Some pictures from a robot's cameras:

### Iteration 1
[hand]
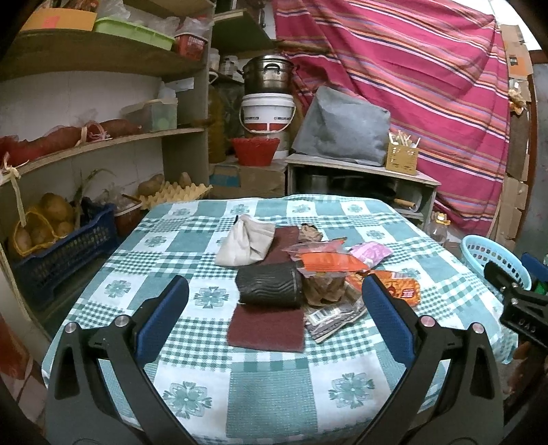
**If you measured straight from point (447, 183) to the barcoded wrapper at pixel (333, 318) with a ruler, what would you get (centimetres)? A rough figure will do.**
About 142 centimetres, straight-line.

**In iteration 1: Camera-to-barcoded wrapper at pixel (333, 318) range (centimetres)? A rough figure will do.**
It's about 23 centimetres away.

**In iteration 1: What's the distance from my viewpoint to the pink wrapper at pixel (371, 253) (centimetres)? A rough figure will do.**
33 centimetres or so.


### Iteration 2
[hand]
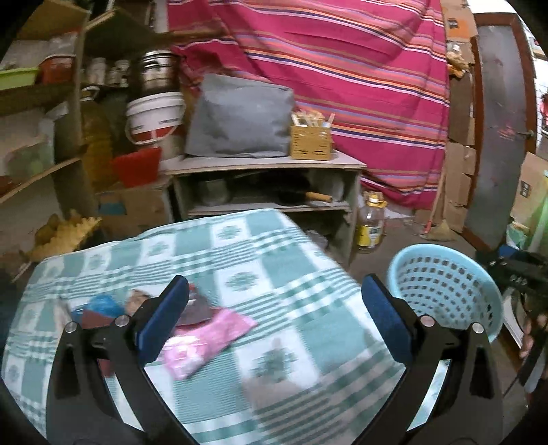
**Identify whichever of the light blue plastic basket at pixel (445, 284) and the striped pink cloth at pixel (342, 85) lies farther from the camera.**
The striped pink cloth lies farther out.

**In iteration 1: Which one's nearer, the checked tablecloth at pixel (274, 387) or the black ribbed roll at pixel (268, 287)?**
The checked tablecloth is nearer the lens.

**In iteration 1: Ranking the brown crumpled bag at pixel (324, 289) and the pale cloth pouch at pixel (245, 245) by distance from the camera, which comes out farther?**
The pale cloth pouch, by depth.

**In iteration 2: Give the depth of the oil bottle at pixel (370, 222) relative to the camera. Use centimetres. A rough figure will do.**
Approximately 111 centimetres.

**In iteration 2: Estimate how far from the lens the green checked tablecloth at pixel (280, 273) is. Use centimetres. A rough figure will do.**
Maybe 33 centimetres.

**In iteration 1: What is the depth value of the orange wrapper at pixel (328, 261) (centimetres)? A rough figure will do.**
I'd say 21 centimetres.

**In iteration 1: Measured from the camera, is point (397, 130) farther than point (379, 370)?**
Yes

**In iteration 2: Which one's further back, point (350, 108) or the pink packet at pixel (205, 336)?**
Point (350, 108) is further.

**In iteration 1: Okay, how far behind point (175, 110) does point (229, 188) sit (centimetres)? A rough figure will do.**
Close to 25 centimetres.

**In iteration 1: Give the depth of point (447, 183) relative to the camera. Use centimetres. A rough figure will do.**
About 106 centimetres.

